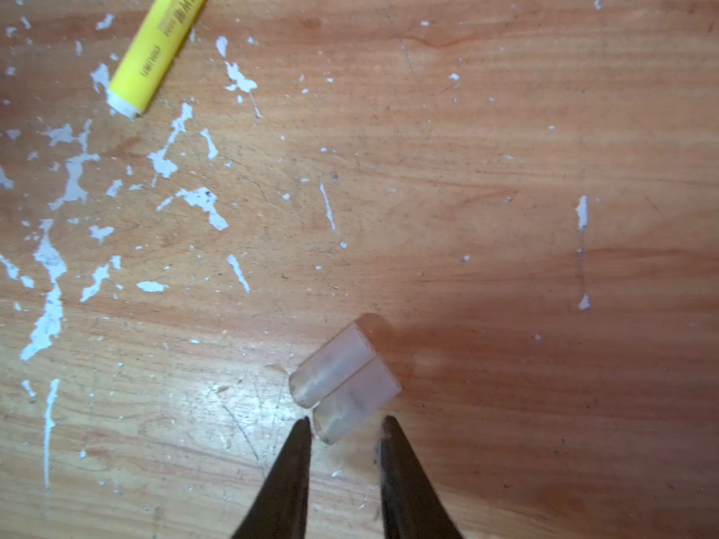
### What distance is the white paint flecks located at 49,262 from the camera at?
0.153 metres

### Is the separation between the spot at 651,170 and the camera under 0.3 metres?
yes

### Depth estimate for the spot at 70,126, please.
0.155 metres

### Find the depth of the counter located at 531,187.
0.127 metres

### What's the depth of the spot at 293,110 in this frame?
0.140 metres

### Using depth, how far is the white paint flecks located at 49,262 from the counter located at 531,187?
0.239 metres

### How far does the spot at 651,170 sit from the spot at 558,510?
0.128 metres

